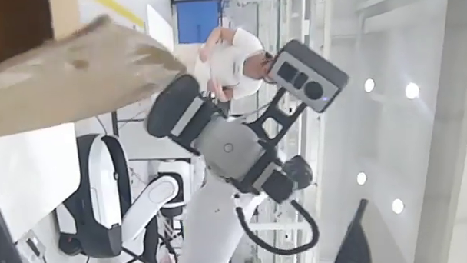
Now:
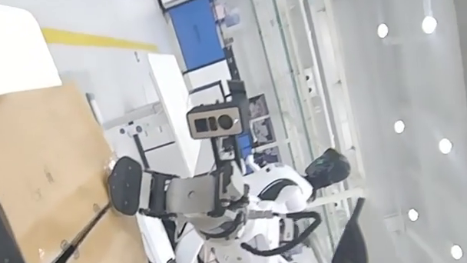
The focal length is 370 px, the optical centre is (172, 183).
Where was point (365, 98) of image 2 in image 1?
[336, 142]
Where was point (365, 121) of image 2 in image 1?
[331, 163]
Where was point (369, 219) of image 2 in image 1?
on the gripper
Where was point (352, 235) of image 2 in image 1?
on the gripper
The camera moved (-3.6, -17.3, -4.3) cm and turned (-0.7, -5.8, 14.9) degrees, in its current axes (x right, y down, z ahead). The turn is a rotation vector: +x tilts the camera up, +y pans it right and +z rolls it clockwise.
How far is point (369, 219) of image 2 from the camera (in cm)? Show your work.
Same point in image 1: it moves with the camera, so can't triangulate
Estimated depth ≈ 11.0 cm
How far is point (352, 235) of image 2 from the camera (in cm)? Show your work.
Same point in image 1: it moves with the camera, so can't triangulate
Estimated depth ≈ 10.9 cm
